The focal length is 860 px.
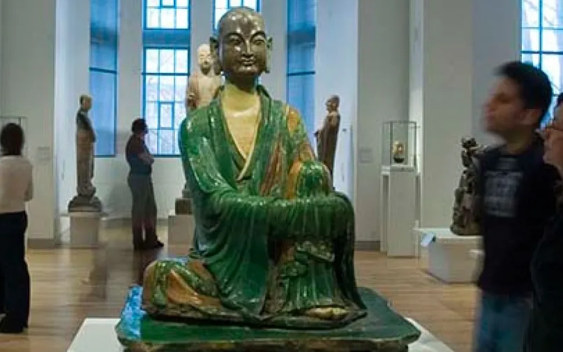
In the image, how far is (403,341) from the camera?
3.41 meters

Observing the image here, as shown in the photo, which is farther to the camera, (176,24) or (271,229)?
(176,24)

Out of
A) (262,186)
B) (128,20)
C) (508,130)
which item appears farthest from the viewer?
(128,20)

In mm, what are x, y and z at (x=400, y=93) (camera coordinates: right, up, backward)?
(1643, 1138, -11819)

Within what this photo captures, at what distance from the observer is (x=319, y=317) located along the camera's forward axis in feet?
11.5

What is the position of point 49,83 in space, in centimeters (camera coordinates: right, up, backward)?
(-318, 127, -1181)

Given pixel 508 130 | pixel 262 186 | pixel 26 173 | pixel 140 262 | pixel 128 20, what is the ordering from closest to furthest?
1. pixel 508 130
2. pixel 262 186
3. pixel 26 173
4. pixel 140 262
5. pixel 128 20

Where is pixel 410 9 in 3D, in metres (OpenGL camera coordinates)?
(1.75, 2.25, -11.59)

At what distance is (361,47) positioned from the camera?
11723 mm

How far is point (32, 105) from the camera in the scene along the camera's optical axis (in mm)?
11759

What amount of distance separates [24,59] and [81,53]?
7.85 ft

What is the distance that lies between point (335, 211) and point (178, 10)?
13032 millimetres

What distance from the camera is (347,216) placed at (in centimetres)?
361

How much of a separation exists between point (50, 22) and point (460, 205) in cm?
621

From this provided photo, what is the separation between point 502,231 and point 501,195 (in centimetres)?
13

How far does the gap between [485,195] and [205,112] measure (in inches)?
58.9

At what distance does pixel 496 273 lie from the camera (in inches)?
122

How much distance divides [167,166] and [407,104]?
563 centimetres

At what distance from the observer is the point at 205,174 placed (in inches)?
150

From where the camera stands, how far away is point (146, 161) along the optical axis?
11.7m

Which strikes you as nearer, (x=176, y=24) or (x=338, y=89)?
(x=338, y=89)

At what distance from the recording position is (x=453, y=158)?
10.6 m

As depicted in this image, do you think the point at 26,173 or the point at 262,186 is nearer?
the point at 262,186
